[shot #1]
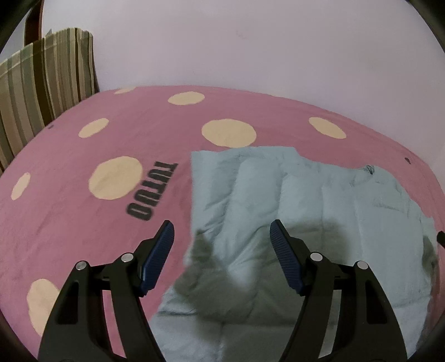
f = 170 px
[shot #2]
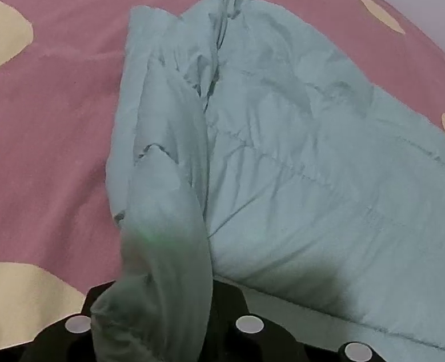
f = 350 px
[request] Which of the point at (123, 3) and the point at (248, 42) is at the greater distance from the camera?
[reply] point at (123, 3)
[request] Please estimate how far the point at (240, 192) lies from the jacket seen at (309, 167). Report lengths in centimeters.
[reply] 4.4
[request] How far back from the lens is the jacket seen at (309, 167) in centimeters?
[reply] 17.0
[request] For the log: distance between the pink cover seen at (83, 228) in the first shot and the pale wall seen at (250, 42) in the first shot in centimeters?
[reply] 63.4
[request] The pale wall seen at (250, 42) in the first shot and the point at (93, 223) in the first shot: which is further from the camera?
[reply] pale wall seen at (250, 42) in the first shot
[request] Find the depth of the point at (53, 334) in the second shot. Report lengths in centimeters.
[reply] 6.8
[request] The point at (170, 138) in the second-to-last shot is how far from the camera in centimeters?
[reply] 32.8
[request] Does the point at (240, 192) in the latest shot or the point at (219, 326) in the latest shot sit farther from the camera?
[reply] point at (240, 192) in the latest shot
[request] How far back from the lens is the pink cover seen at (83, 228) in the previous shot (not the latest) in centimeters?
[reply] 18.4
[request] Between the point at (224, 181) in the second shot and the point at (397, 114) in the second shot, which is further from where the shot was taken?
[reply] point at (397, 114) in the second shot
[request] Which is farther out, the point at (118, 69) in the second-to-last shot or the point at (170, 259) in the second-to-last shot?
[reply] point at (118, 69) in the second-to-last shot
